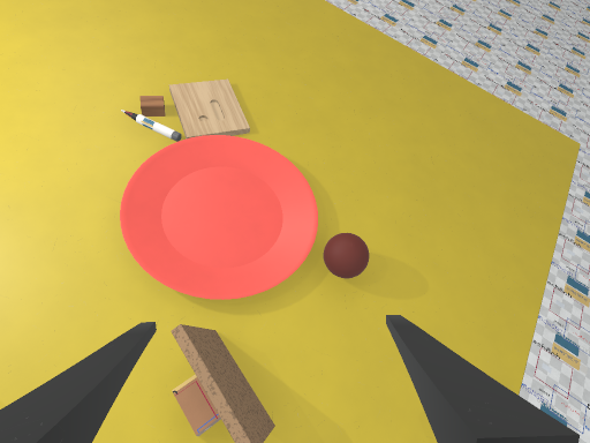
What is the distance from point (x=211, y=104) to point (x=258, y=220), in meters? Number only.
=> 0.221
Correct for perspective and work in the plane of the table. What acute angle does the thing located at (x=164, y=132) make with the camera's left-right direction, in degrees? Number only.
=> 23
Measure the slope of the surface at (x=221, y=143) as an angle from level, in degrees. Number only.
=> 22
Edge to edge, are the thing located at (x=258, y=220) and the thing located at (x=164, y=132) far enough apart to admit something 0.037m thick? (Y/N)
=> N.
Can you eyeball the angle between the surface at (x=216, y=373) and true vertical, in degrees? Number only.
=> 21
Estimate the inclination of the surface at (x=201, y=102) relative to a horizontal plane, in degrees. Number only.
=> 0
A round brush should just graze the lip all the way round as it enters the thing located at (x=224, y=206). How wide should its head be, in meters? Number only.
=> 0.243
